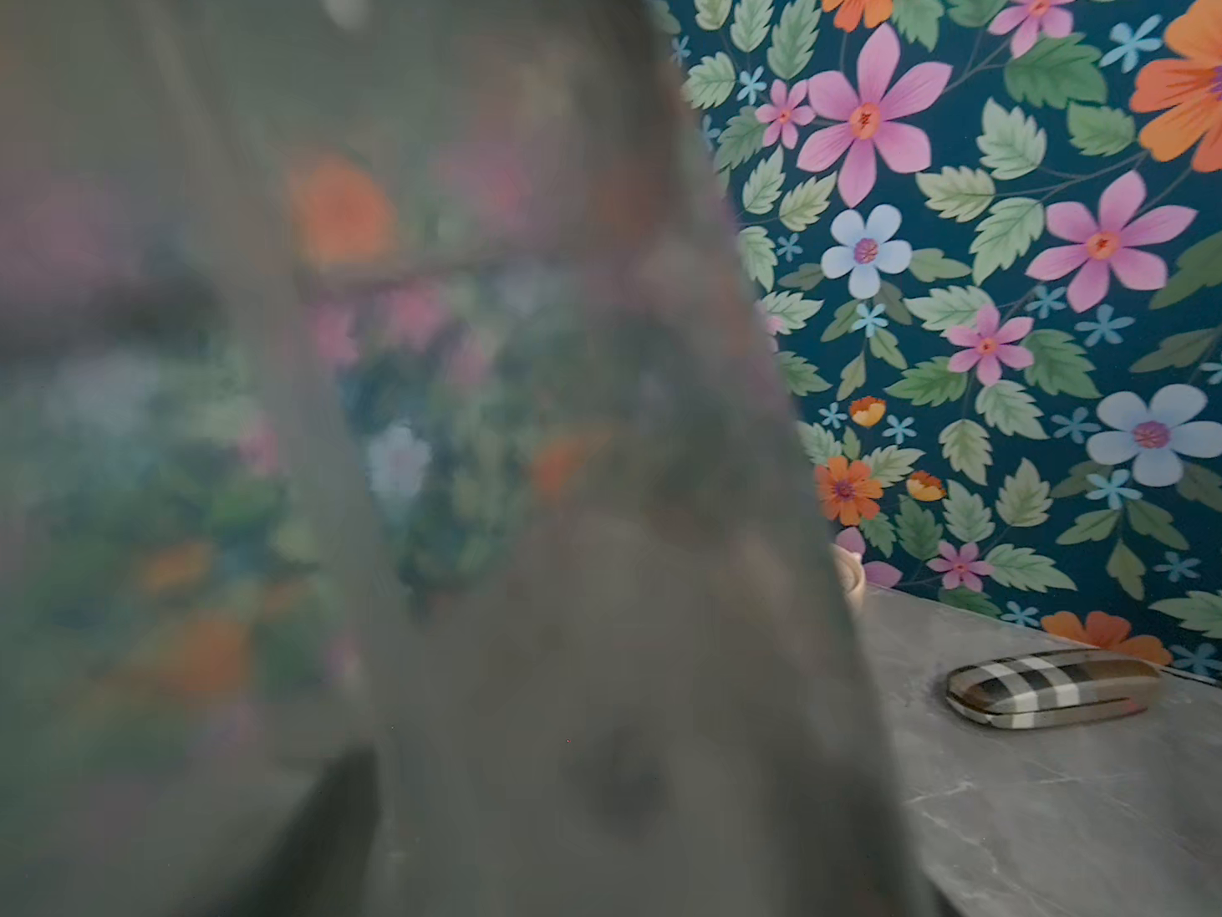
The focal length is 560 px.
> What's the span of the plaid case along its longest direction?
Approximately 18.1 cm
